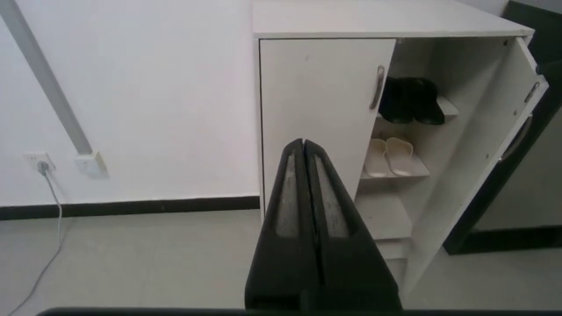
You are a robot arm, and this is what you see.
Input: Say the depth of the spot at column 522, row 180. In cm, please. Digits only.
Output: 73.7
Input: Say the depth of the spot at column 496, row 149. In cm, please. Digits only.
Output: 55.0
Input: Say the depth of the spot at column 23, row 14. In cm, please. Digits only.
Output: 63.4
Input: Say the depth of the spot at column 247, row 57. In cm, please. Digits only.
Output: 73.0
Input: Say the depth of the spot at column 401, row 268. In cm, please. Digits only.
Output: 93.0
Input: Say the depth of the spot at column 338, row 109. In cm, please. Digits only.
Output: 54.7
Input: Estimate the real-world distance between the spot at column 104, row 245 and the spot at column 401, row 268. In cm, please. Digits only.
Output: 99.9
